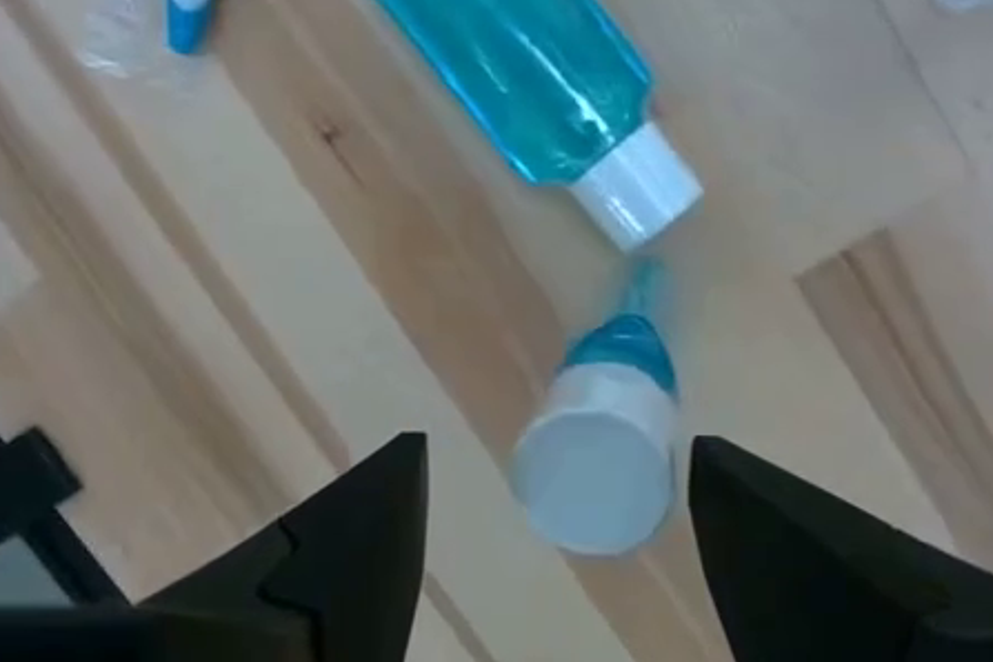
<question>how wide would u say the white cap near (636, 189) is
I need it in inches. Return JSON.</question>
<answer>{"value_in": 0.9}</answer>
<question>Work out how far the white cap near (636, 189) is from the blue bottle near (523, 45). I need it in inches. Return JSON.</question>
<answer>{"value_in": 1.5}</answer>
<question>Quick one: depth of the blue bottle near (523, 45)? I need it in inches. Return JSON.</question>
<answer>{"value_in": 5.9}</answer>
